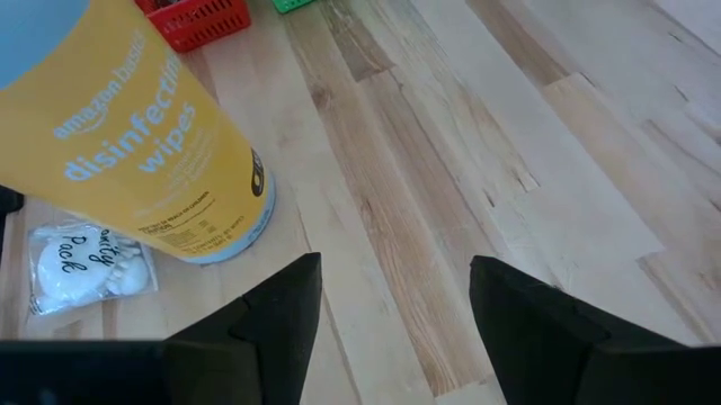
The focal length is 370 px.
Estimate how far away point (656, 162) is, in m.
0.258
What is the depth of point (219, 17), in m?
0.378
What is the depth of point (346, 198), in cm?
29.3
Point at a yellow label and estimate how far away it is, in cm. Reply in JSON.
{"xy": [124, 146], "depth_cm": 16.7}
